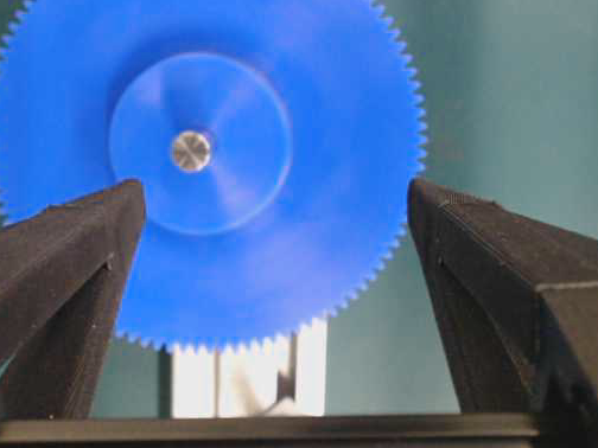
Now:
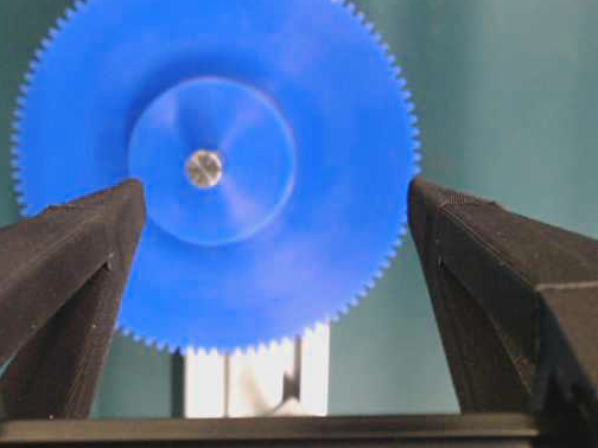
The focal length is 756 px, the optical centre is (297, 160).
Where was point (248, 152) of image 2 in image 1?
[240, 134]
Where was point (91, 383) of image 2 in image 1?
on the gripper
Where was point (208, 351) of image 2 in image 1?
[196, 349]
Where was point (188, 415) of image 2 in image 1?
[175, 415]
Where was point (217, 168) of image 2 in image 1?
[205, 151]
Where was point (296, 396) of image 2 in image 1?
[291, 395]
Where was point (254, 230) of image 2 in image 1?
[246, 219]
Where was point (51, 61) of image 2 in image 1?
[24, 35]
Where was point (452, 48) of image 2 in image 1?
[460, 24]
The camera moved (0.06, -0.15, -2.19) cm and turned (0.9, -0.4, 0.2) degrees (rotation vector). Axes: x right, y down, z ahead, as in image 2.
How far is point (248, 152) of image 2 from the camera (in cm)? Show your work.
Same point in image 1: (240, 134)
Lens distortion: small
With the camera's turn undone = (240, 134) rotated by (-0.9, 0.4, -0.2) degrees = (245, 146)
Shift in y = 146 - 152 = -6 px, too small to triangulate
Depth by eye ≈ 26.9 cm
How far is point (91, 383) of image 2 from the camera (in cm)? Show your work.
Same point in image 1: it moves with the camera, so can't triangulate
Depth by eye ≈ 13.4 cm
